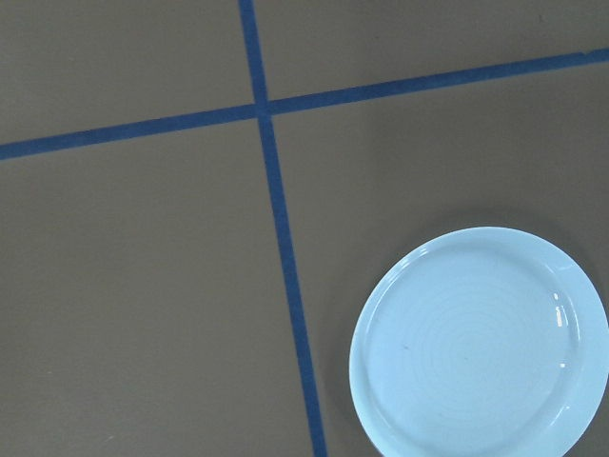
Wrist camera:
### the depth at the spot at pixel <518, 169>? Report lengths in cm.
about 32.7 centimetres

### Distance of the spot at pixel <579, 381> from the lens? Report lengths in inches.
about 13.1 inches

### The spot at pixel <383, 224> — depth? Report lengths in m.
about 0.322 metres

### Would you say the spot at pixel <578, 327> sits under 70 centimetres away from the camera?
yes

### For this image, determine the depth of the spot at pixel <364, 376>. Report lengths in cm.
about 32.1 centimetres

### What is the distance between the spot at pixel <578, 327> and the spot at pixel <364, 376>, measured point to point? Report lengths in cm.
about 16.3 centimetres

